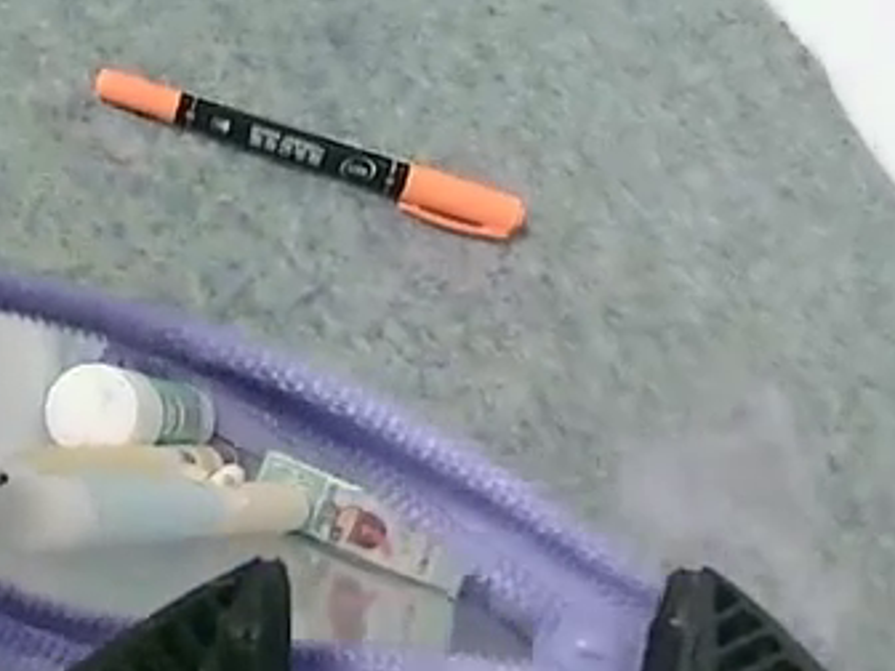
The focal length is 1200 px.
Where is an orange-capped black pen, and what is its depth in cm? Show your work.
Pixel: (307, 147)
Edge pixels: (94, 88), (525, 226)
Size in the image = √((525 - 94)² + (226 - 88)²) = 453 px
Real size ≈ 14.3 cm
Depth = focal length · real size / size in the image = 1200 · 14.3 / 453 = 37.9 cm
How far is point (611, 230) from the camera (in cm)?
41.4
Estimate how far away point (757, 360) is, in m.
0.409
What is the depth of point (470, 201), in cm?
38.8
